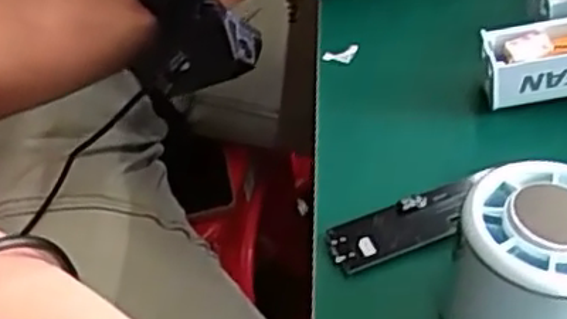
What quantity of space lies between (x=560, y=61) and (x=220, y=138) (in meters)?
0.483

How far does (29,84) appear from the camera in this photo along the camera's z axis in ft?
1.678

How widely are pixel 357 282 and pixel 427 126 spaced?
0.356 ft

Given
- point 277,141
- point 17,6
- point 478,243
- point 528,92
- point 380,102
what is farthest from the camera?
point 277,141

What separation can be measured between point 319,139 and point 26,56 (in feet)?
0.578

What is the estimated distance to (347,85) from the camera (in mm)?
446

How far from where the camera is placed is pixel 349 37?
0.450 m

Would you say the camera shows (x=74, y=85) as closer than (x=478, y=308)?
No

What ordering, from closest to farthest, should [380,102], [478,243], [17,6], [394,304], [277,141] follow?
1. [478,243]
2. [394,304]
3. [380,102]
4. [17,6]
5. [277,141]

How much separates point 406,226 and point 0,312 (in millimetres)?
177

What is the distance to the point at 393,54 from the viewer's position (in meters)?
0.437

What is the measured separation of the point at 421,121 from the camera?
0.423 m

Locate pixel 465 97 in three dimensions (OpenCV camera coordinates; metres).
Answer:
(0.088, -0.030, 0.416)

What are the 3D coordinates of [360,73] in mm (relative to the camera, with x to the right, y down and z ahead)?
(40, -45, 443)

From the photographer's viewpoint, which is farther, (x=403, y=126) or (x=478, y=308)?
(x=403, y=126)

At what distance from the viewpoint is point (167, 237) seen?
1.929ft

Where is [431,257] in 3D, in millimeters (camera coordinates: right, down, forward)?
(60, 39, 346)

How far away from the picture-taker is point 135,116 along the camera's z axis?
0.686 m

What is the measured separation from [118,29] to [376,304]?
22.8 centimetres

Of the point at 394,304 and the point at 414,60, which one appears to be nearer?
the point at 394,304

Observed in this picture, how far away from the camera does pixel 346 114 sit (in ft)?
1.467

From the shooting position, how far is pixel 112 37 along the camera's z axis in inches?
18.80

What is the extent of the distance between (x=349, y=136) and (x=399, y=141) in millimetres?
29
